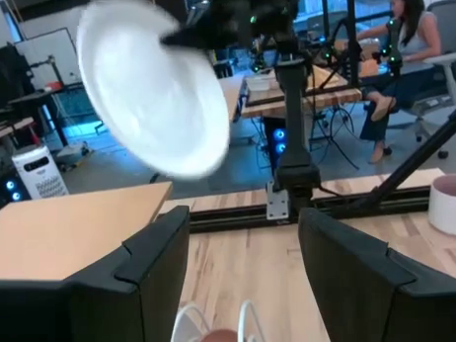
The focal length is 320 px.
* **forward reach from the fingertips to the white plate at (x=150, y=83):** 13 inches.
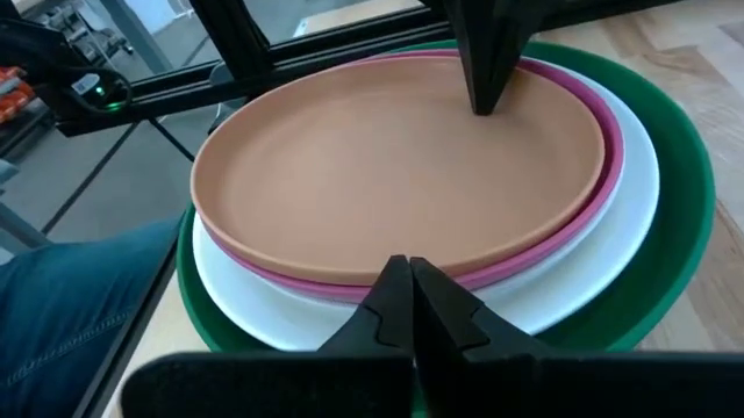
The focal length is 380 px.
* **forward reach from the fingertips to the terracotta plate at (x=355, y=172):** 4 inches.
